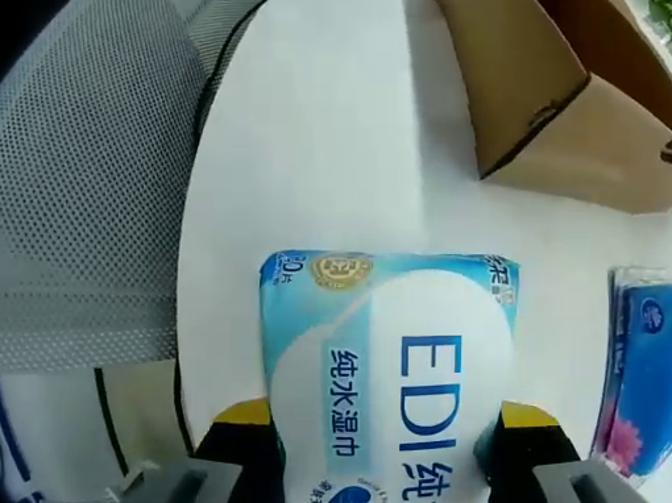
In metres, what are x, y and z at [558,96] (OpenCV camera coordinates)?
(0.071, -0.057, 0.061)

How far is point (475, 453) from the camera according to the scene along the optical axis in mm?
61

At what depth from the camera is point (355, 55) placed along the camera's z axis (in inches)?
6.15

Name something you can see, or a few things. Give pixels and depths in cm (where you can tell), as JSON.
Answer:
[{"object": "grey mesh chair", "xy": [67, 194]}, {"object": "brown shoe box", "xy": [555, 88], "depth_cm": 6.1}, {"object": "blue tissue pack", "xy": [654, 373]}, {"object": "white counter", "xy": [331, 128], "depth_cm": 14.6}]

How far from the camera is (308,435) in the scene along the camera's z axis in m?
0.07

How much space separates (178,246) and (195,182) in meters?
0.04

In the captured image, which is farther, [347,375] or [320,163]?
[320,163]

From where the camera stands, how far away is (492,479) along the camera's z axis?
55 millimetres

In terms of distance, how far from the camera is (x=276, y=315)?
7.9 cm

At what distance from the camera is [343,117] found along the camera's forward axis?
0.481 feet

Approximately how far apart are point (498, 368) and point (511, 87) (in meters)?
0.12

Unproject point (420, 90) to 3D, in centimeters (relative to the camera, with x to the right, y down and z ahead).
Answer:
(4.8, -10.3, 14.7)

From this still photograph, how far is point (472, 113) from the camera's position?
0.14m

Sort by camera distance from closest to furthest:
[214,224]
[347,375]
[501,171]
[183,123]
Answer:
[347,375] → [501,171] → [214,224] → [183,123]

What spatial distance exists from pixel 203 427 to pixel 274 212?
0.13m

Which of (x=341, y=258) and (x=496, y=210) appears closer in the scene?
(x=341, y=258)

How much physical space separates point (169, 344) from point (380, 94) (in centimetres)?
19.1

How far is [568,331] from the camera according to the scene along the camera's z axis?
113 millimetres
